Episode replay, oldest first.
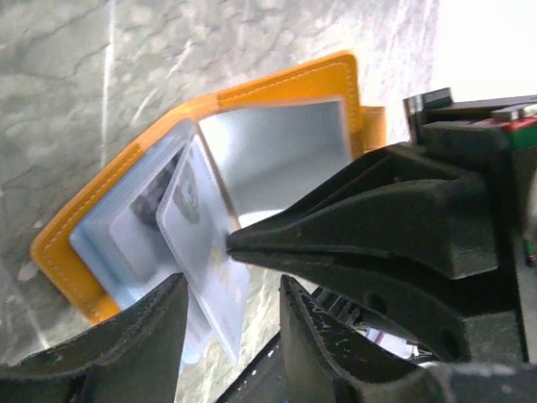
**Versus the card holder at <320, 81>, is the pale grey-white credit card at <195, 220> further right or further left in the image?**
left

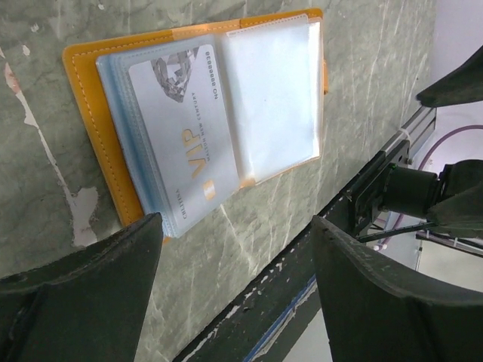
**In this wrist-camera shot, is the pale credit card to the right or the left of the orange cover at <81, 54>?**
right

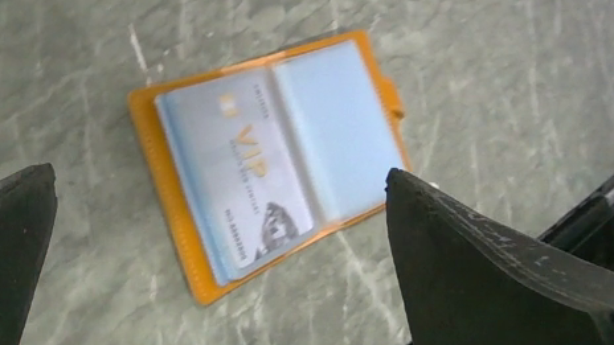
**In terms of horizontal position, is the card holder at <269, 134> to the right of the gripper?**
yes

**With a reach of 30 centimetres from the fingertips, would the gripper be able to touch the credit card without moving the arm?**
yes

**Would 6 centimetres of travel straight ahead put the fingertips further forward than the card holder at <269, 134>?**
no

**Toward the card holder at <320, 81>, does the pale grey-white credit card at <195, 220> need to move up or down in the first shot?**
up

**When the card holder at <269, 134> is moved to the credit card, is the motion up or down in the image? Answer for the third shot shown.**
down

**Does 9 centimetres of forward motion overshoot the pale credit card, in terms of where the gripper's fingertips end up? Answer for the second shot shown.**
yes

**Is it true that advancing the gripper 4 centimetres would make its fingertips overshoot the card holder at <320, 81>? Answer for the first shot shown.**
no

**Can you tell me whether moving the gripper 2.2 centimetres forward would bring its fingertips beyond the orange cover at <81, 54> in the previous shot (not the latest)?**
no

